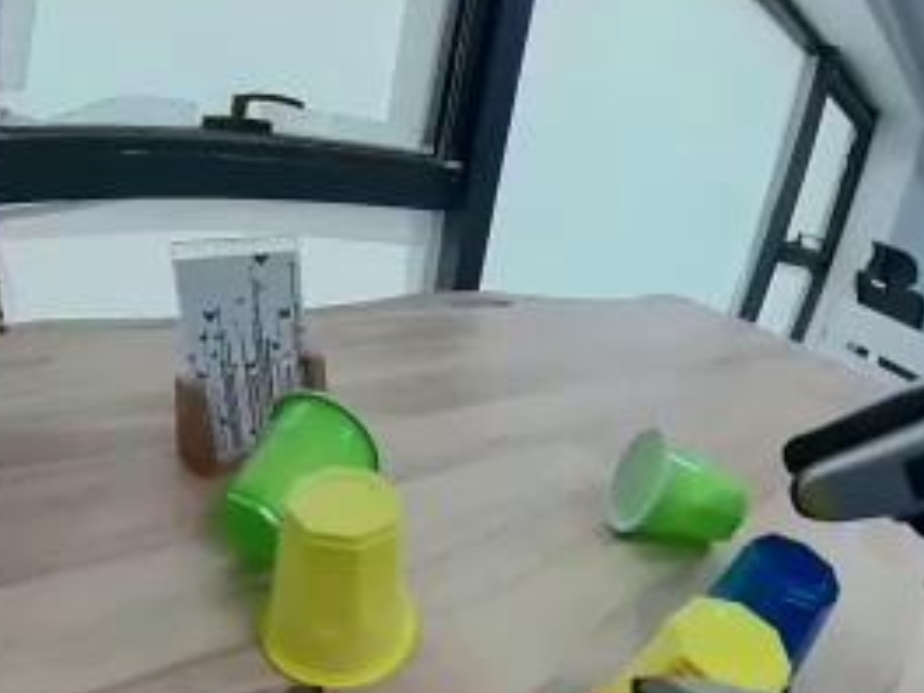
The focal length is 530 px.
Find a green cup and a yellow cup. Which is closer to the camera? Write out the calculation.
Green cup: pixel (316, 435), depth: about 27.8 cm
Yellow cup: pixel (337, 614), depth: about 20.2 cm
Compare the depths: 20.2 < 27.8
Answer: yellow cup
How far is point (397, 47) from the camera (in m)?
0.87
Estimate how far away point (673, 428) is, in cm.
51.2
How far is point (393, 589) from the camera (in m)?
0.22
